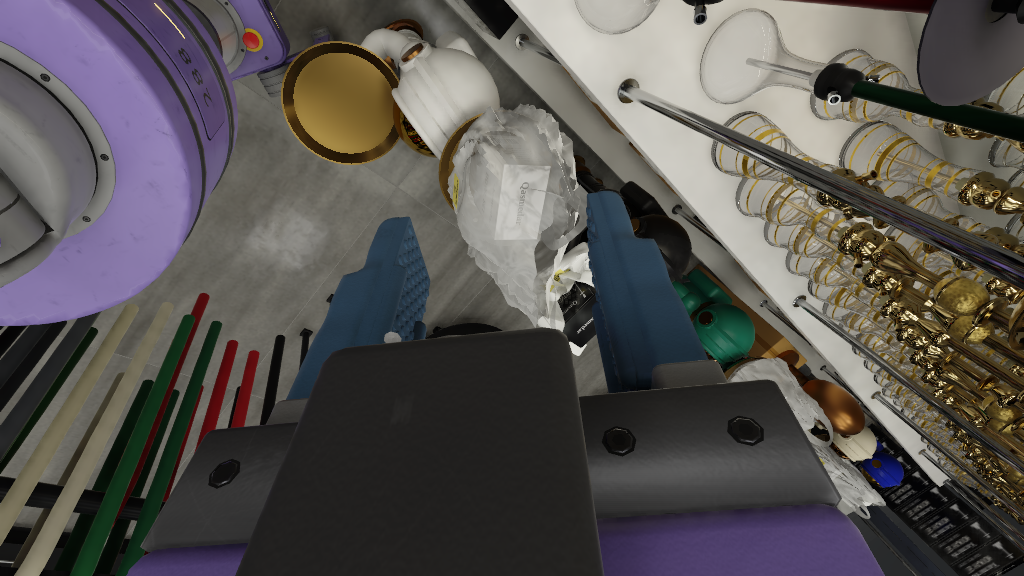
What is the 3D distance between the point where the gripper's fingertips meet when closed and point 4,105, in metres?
0.397

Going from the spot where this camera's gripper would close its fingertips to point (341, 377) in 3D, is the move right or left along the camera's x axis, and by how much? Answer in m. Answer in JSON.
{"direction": "left", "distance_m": 0.017}

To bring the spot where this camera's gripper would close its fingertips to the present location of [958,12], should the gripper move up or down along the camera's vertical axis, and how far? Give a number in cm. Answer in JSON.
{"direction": "up", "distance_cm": 18.7}

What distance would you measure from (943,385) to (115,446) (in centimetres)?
231.5

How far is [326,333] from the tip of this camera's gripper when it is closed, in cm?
6.8

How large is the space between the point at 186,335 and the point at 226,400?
1.099 meters

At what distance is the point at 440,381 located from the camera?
0.170 feet

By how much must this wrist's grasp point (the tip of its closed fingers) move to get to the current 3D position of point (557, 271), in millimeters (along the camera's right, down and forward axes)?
(147, -36, 1305)

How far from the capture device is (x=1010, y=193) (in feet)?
3.116

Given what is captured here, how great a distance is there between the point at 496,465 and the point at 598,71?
3.310 ft

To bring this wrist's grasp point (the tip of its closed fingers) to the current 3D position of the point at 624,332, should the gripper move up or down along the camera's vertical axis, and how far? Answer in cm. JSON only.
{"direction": "down", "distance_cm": 2.6}

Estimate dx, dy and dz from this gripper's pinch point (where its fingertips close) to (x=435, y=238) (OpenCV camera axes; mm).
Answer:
(-317, -191, 1775)

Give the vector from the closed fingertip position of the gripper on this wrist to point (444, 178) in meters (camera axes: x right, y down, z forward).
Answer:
(-0.144, -0.222, 0.849)

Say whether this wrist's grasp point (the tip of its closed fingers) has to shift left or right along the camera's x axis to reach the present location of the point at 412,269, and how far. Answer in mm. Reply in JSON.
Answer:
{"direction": "left", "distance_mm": 29}

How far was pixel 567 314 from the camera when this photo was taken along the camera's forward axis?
144.1 cm

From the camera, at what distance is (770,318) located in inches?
111.06

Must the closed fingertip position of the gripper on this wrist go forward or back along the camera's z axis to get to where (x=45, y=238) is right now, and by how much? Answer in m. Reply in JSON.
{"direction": "forward", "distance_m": 0.194}

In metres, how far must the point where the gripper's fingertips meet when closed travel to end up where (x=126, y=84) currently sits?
0.405

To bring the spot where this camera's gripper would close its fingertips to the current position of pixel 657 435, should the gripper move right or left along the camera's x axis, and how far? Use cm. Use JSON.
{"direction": "right", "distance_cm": 2.4}

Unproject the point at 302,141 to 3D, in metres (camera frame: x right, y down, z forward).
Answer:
(-0.492, -0.344, 1.085)
